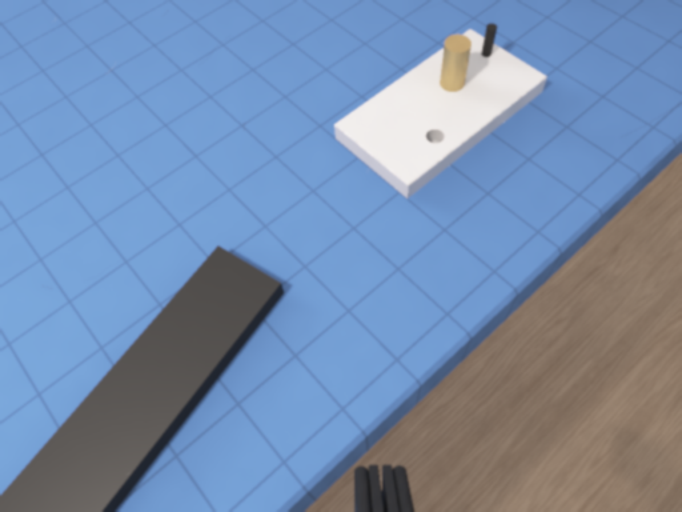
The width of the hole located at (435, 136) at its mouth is 0.8 centimeters.
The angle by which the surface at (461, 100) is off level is 0°.
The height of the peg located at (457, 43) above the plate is 2.2 centimeters.
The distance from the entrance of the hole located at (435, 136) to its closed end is 0.7 centimeters.
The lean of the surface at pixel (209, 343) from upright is 90°.
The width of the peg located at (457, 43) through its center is 1.1 centimeters.
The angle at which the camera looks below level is 60°.
